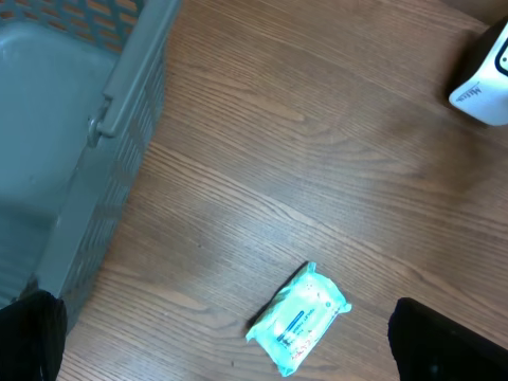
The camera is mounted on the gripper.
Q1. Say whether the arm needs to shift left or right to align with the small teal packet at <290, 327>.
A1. right

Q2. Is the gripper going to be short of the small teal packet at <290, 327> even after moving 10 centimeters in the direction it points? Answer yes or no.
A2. yes

